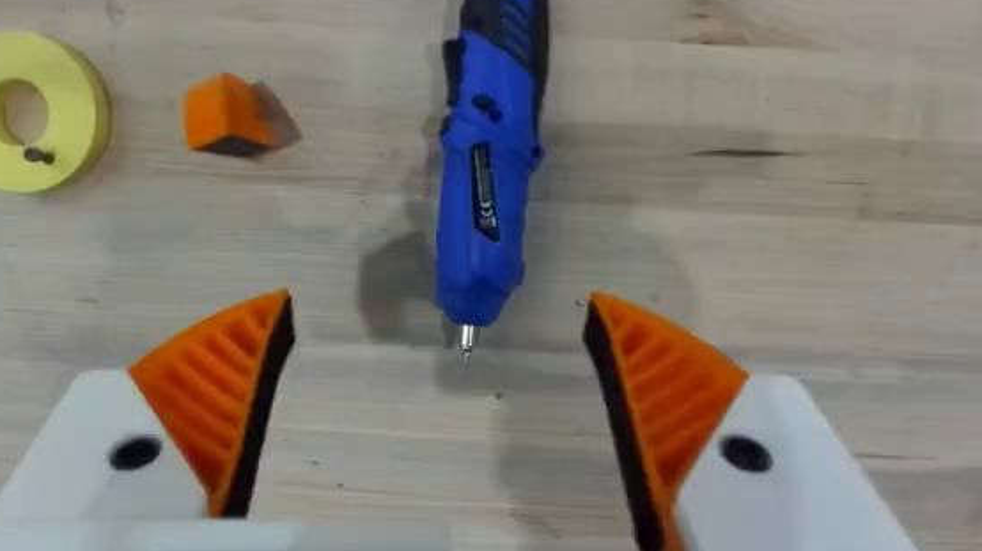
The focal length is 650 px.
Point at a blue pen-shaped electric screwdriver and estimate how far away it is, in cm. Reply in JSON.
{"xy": [495, 57], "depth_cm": 32.7}
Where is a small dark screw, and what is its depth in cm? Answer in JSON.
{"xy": [38, 155], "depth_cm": 35.6}
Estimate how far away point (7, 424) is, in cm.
40.0
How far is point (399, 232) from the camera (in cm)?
37.7
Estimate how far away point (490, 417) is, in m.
0.390
